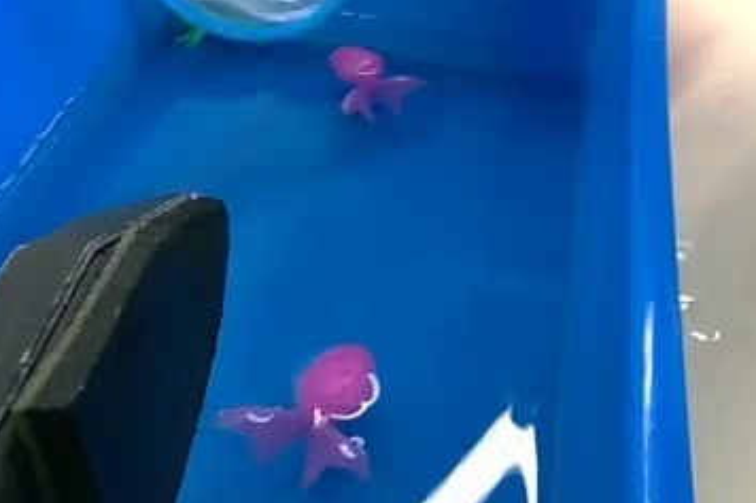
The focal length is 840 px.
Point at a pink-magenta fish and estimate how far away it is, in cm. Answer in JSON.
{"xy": [359, 66], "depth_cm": 29.4}
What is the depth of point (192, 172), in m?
0.26
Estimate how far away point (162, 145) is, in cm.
26.8
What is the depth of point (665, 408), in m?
0.14
